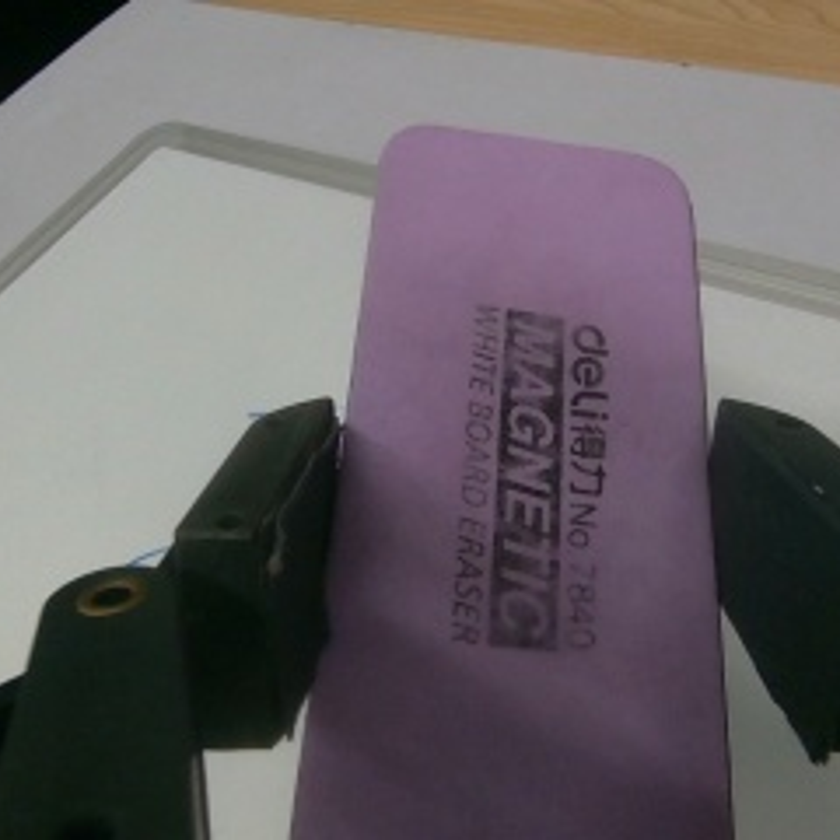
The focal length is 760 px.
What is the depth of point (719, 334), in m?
0.235
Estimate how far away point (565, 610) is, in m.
0.086
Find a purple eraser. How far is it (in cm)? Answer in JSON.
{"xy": [516, 708], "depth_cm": 8.2}
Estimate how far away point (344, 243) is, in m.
0.303
